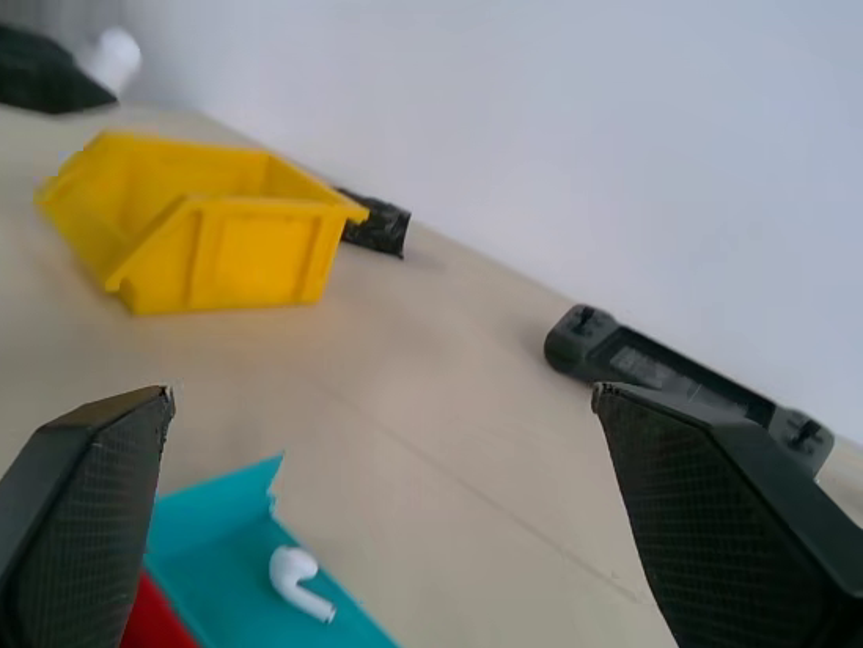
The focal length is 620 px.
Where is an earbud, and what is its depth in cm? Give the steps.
Location: (291, 565)
Endpoints: (284, 546), (311, 615)
Size in the image = sqrt((311 - 284)^2 + (615 - 546)^2) = 74 px
Physical size ≈ 2.9 cm
Depth = focal length * physical size / size in the image = 620 * 2.9 / 74 = 24.3 cm
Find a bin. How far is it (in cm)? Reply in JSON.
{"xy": [179, 227], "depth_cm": 38.5}
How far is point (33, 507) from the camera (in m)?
0.061
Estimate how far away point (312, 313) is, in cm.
49.9
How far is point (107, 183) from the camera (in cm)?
41.7
